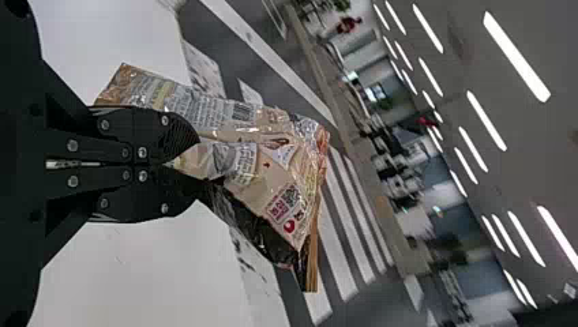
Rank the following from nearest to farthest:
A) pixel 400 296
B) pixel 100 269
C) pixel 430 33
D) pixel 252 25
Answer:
1. pixel 100 269
2. pixel 252 25
3. pixel 400 296
4. pixel 430 33

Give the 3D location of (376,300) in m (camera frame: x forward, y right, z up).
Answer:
(3.716, 1.050, -1.746)

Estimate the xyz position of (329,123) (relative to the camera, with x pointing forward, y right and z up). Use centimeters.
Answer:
(608.3, 72.8, 80.0)

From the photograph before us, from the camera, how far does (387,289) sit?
4.419m

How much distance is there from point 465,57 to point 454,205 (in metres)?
8.918

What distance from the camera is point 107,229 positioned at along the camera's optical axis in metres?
0.344

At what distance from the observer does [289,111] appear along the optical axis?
399.0 centimetres

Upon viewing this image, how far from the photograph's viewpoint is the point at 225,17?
335.4 centimetres

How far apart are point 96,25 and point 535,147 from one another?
5.229 m

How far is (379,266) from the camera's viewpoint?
4573 mm

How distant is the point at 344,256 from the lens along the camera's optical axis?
3.365 meters

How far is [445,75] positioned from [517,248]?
5312 millimetres

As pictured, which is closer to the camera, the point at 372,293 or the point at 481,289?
the point at 372,293

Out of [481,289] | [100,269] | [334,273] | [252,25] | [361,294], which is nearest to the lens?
[100,269]

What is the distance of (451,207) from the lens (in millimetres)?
12343

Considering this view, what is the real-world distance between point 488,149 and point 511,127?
76.80 inches

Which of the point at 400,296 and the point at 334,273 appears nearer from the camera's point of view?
the point at 334,273

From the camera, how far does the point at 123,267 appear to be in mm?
340

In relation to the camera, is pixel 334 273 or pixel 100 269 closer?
pixel 100 269

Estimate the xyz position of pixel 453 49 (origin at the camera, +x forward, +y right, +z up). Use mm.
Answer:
(5492, 2981, 2107)

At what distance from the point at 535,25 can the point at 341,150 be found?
3.611 meters

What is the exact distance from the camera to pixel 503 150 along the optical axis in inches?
212.61

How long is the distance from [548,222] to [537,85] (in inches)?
110.53
